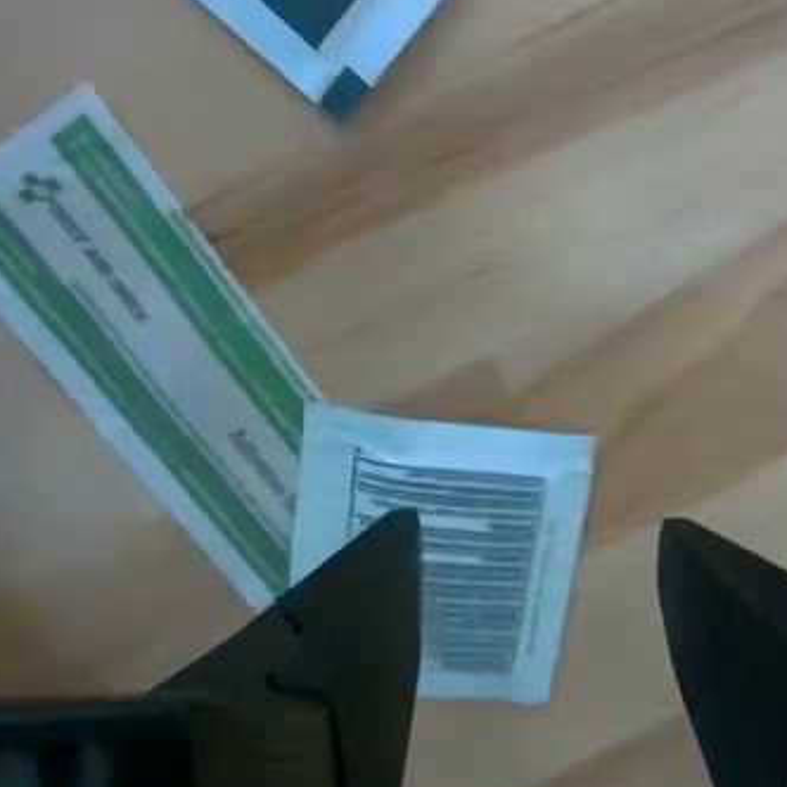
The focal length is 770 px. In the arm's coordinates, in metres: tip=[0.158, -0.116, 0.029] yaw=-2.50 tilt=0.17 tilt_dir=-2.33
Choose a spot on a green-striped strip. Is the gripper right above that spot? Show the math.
Green-striped strip: pixel (224, 323)
Spot straight below the gripper: (508, 465)
Error right in the picture ≈ -0.047 m
Error up in the picture ≈ 0.027 m
Picture right, in the arm's axes = (cos(yaw), sin(yaw)) = (cos(-2.50), sin(-2.50)) = (-0.801, -0.598)
Picture up, in the arm's axes = (-sin(yaw), cos(yaw)) = (0.598, -0.801)
Move = error right · picture right + error up · picture up = -0.047 · (-0.801, -0.598) + 0.027 · (0.598, -0.801) = (0.054, 0.006) m
Target = tip + move = (0.158, -0.116) + (0.054, 0.006) = (0.212, -0.110) m
Length of the move = √(0.054² + 0.006²) = 0.054 m
Lined up (within 0.02 m)? 0.054 ≥ 0.02, so no
